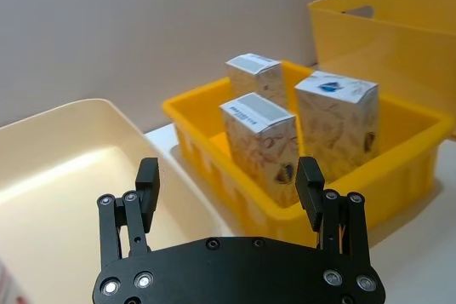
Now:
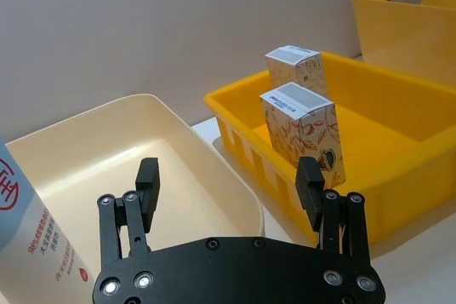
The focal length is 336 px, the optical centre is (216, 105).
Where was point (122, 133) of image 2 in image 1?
[71, 140]
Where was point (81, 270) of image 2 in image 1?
[18, 299]
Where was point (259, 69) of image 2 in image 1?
[218, 76]
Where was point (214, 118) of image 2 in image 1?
[170, 126]
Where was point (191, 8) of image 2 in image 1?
[150, 10]
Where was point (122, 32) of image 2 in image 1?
[74, 32]
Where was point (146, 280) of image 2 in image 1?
on the gripper
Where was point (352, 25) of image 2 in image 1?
[309, 35]
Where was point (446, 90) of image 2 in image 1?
[398, 104]
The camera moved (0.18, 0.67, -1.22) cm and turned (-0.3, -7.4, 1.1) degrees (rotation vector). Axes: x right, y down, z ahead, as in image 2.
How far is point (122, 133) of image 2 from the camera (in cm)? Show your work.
Same point in image 1: (71, 140)
Lens distortion: small
Corrected for the turn = (71, 140) rotated by (0.3, 7.4, -1.1) degrees = (121, 139)
Parallax in y = 139 − 133 = 6 px, too small to triangulate
Estimated depth ≈ 46.6 cm
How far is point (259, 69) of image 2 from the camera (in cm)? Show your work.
Same point in image 1: (218, 76)
Lens distortion: small
Corrected for the turn = (218, 76) rotated by (0.3, 7.4, -1.1) degrees = (261, 74)
Parallax in y = 74 − 69 = 5 px, too small to triangulate
Estimated depth ≈ 53.2 cm
